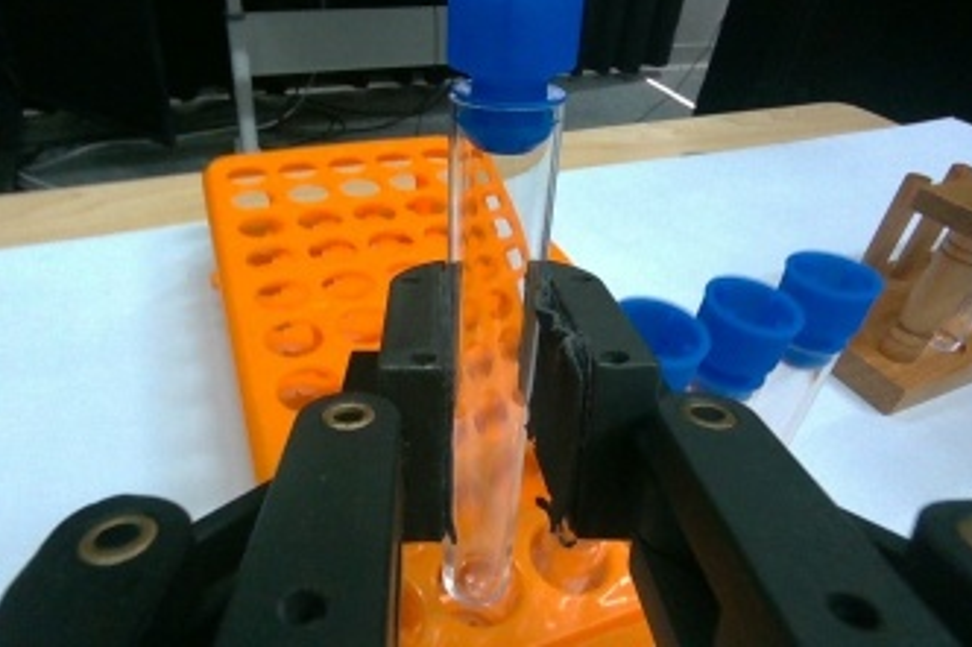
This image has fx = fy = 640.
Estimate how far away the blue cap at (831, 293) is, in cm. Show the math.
True size ≈ 2.0 cm
Edges: (831, 256), (831, 358)
Size in pixels = 358 - 256 = 102 px
Distance = focal length × true size / size in pixels = 640 × 2.0 / 102 = 12.5 cm
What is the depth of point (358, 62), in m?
1.66
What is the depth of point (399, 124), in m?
1.99
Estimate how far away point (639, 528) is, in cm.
7.7
